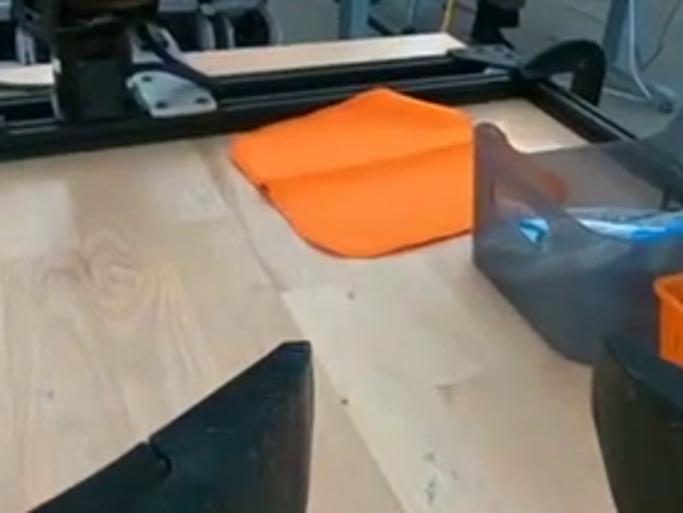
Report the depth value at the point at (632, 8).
It's about 294.5 centimetres away.

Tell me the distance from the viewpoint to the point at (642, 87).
Looks like 298.4 centimetres.

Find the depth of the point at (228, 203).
Approximately 53.4 centimetres.

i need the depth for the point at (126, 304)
The depth is 43.8 centimetres.

